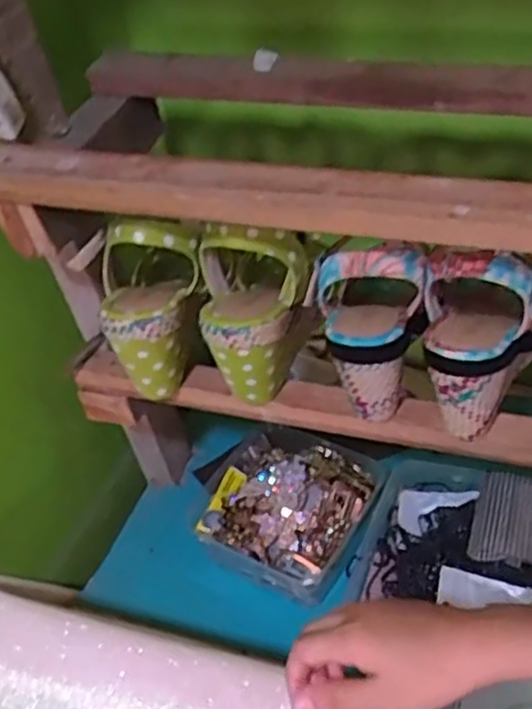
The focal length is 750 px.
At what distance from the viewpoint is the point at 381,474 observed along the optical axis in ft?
2.56

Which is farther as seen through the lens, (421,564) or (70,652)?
(421,564)

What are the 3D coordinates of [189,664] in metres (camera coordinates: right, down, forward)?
(-0.056, 0.236, 0.565)

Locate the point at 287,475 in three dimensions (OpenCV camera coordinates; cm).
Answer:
(2.4, 12.5, 76.2)

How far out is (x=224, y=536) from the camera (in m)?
0.74

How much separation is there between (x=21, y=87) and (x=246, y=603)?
0.50 m

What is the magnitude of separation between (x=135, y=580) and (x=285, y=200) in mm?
488

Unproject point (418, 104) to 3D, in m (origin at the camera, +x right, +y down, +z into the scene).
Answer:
(0.115, -0.185, 0.556)

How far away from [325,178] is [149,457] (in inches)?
18.76

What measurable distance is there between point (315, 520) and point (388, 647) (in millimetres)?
322

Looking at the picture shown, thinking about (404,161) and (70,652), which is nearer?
(70,652)

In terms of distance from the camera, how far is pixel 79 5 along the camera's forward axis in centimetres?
74.9

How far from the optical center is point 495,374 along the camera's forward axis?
492 millimetres

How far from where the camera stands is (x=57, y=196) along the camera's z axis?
52.8 cm

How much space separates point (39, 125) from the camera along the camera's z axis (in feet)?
2.02

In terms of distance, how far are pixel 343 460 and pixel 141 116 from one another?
0.39 meters

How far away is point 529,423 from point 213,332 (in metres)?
0.24

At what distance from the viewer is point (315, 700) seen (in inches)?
16.24

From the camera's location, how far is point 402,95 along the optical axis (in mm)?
559

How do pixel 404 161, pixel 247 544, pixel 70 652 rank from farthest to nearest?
pixel 404 161
pixel 247 544
pixel 70 652

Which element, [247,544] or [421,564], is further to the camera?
[247,544]

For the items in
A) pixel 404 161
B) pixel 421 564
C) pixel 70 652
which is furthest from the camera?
pixel 404 161

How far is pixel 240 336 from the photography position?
542 mm
